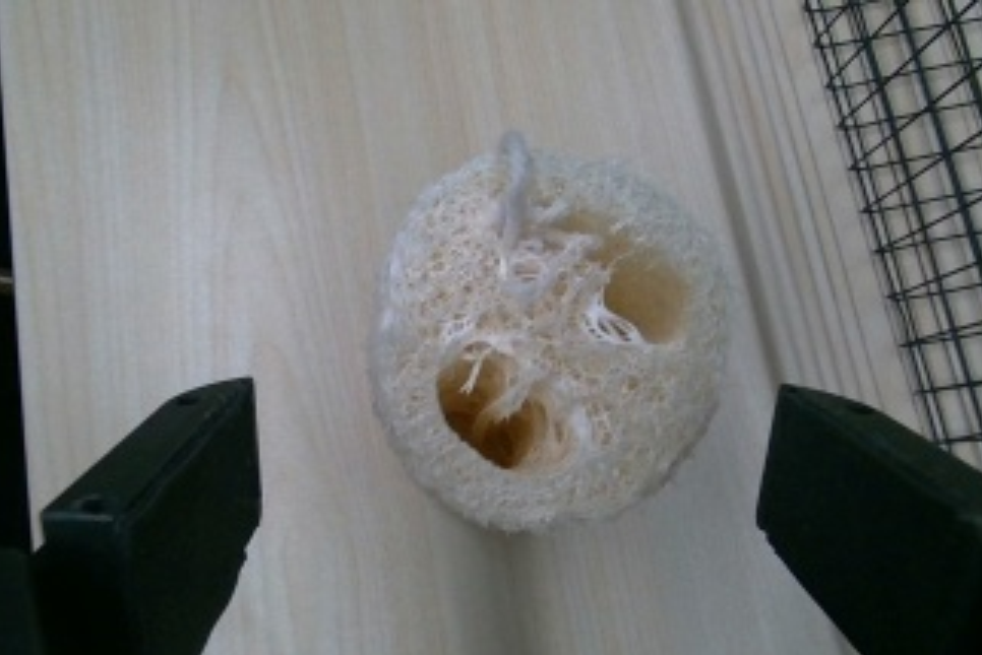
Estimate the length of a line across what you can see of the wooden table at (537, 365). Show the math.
Actual size ≈ 24.5 cm
Edge pixels: (22, 365), (901, 365)
Size in pixels = 901 - 22 = 879 px
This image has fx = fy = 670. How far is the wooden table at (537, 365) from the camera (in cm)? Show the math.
Depth = focal length · actual size / size in pixels = 670 · 24.5 / 879 = 18.7 cm
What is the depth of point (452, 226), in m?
0.104
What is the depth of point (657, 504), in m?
0.178
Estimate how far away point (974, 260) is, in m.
0.186
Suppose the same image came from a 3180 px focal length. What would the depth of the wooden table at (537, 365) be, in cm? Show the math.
Depth = focal length · actual size / size in pixels = 3180 · 24.5 / 879 = 88.6 cm
